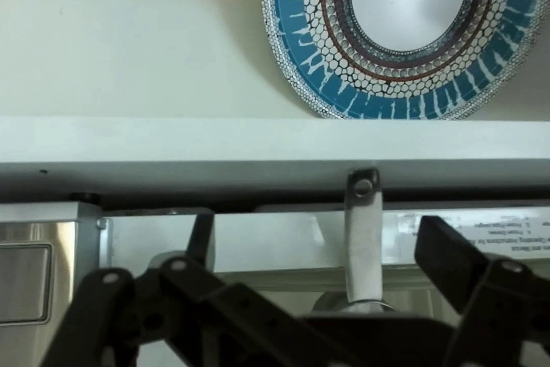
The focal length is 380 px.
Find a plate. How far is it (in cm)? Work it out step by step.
Position in the image: (387, 57)
Opposite edges: (276, 58), (525, 58)
Span in pixels = 525 - 276 = 249 px
Real span ≈ 38.5 cm
Distance from the camera = focal length · real span / span in pixels = 380 · 38.5 / 249 = 58.8 cm
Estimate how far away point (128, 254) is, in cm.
18.5
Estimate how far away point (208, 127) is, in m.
0.157
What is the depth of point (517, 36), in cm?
57.0
